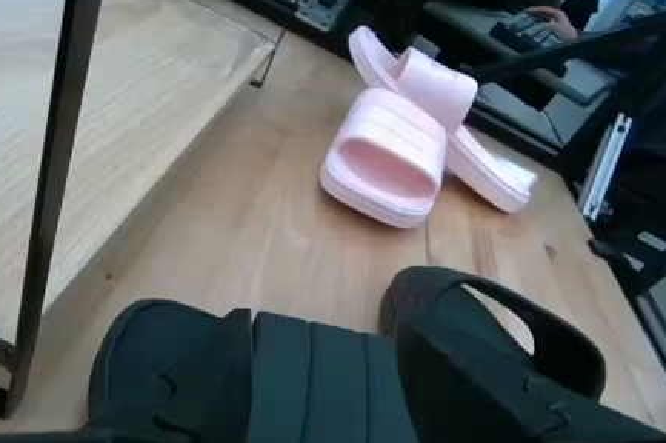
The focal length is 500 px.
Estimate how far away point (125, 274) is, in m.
0.255
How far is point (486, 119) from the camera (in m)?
0.730
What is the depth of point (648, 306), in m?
0.499
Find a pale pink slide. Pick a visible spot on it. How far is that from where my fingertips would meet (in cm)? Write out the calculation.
Where the fingertips would meet: at (325, 326), depth ≈ 11.0 cm
Pale pink slide: at (383, 165), depth ≈ 40.4 cm
Forward = object depth − fingertip depth = 40.4 − 11.0 = 29.4 cm
Right of the fingertips ≈ 7.5 cm
Down from the fingertips ≈ -7.9 cm
Total distance = √(forward² + right² + down²) = √(29.4² + 7.5² + (-7.9)²) = 31.4 cm
